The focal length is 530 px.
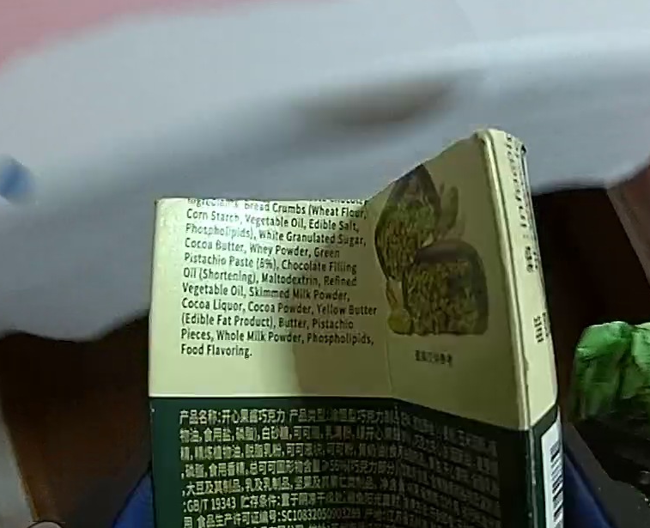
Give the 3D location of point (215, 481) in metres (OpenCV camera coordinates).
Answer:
(-0.021, 0.040, 0.092)

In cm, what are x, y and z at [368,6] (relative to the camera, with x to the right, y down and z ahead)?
(1.5, -9.8, 18.5)

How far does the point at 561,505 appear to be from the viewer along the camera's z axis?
7.3 centimetres

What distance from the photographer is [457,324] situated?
8.5 centimetres

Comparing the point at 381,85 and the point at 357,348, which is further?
the point at 381,85

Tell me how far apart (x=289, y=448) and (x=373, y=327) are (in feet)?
0.094

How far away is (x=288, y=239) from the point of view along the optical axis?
0.106m

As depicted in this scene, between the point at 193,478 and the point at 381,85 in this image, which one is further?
the point at 381,85

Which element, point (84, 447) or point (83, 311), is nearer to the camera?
point (83, 311)

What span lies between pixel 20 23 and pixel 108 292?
0.130 m

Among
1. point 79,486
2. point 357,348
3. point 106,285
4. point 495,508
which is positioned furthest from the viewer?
point 79,486

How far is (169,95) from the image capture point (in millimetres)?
163

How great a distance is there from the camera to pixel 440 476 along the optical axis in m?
0.085

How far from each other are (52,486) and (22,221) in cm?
70.9

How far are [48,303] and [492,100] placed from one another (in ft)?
0.695

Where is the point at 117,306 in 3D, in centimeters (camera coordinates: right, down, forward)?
(-10.7, 2.1, 25.7)

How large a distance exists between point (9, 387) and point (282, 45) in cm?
73.6

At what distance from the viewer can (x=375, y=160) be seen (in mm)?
212

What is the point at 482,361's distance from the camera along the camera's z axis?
0.079 meters

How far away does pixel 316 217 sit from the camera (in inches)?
4.26

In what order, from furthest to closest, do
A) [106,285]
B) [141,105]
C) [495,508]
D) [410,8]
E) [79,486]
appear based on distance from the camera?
[79,486], [106,285], [410,8], [141,105], [495,508]

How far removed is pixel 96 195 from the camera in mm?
163

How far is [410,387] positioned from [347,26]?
0.455 feet
